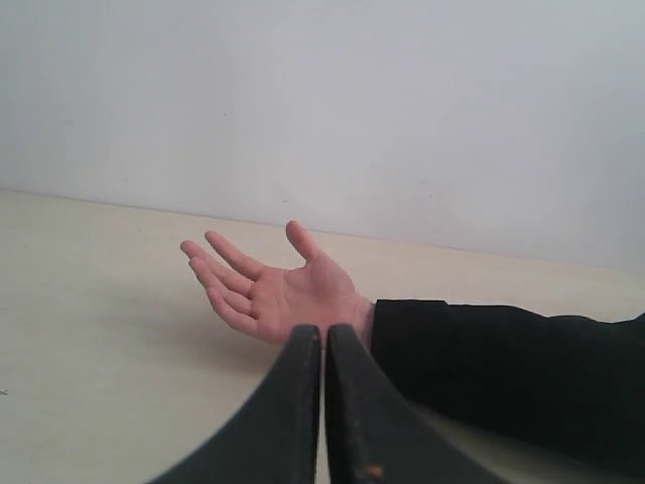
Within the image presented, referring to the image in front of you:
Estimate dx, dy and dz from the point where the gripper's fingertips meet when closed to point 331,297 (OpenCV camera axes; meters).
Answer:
(0.007, 0.027, 0.276)

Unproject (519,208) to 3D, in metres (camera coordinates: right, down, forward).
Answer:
(0.275, -0.019, 0.691)

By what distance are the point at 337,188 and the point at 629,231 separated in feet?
1.329

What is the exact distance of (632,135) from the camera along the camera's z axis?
0.624m

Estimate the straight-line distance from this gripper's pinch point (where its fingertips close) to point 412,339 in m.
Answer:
0.265

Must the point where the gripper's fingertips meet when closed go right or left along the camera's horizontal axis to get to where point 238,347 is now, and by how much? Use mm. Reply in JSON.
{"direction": "left", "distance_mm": 86}

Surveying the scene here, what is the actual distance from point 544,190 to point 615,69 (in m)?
0.166

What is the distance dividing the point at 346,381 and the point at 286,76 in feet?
1.954

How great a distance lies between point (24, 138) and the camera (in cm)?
73.5

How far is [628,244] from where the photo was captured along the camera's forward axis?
2.289ft

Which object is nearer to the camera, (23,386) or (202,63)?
(23,386)

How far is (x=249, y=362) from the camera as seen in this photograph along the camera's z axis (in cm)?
49.5

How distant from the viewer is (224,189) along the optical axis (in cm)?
73.5

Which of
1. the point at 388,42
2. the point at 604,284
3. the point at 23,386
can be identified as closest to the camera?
the point at 23,386

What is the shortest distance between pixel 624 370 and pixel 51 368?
0.470 meters

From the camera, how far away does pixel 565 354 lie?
0.342m

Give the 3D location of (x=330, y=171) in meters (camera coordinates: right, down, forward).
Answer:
(0.013, -0.071, 0.699)

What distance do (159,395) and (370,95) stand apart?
1.397ft

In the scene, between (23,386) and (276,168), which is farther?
(276,168)

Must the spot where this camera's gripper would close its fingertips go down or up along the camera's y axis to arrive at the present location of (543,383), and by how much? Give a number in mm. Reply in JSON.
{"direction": "down", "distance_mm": 76}

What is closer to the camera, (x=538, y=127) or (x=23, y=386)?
(x=23, y=386)

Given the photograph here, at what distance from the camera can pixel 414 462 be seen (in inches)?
2.55

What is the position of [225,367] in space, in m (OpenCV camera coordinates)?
(-0.093, 0.142, 0.486)

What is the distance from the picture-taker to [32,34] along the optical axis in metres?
0.658

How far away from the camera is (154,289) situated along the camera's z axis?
23.13 inches

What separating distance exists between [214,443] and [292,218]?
2.215 feet

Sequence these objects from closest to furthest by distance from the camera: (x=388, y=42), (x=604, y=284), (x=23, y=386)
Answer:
(x=23, y=386) → (x=388, y=42) → (x=604, y=284)
